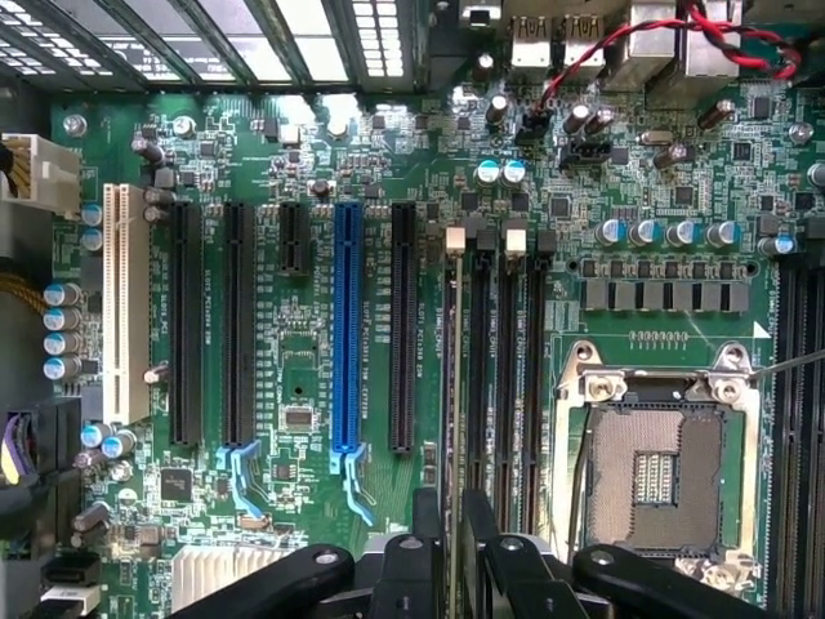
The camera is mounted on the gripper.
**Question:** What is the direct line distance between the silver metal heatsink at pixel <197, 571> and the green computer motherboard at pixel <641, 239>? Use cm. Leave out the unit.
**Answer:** 20.4

